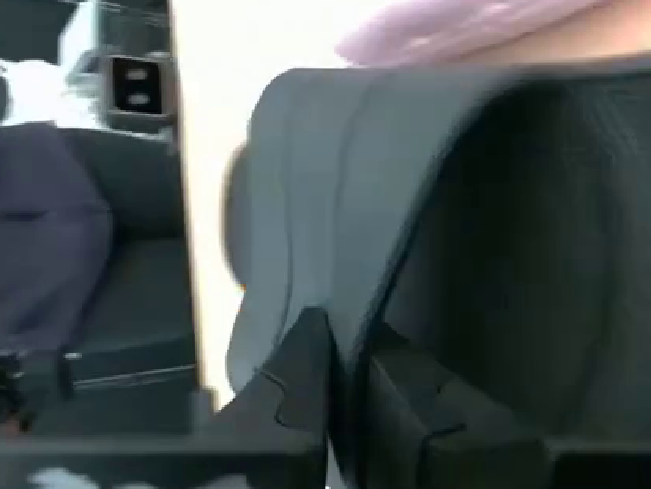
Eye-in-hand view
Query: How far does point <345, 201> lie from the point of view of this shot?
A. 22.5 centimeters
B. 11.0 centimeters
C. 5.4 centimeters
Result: B
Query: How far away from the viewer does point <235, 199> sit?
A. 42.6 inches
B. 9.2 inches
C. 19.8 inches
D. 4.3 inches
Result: B
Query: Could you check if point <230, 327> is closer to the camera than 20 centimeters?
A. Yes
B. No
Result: B
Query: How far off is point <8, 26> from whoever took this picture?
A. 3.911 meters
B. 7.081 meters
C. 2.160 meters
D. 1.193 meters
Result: C
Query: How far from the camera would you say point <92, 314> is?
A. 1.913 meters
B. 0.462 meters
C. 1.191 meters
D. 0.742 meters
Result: D
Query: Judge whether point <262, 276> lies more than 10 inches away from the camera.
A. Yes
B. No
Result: B
